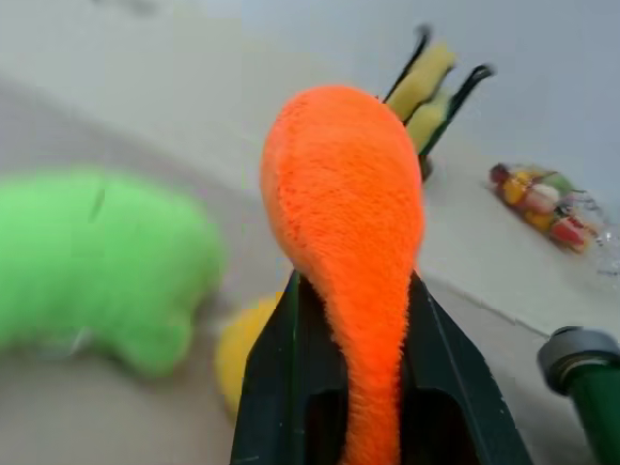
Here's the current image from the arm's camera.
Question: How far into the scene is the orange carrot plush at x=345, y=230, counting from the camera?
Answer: about 70 mm

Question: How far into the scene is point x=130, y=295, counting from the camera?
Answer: about 146 mm

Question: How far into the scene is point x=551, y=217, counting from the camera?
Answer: about 481 mm

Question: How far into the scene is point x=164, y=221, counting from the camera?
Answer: about 159 mm

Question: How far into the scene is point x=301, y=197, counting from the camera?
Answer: about 73 mm

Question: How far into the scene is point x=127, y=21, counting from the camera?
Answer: about 444 mm

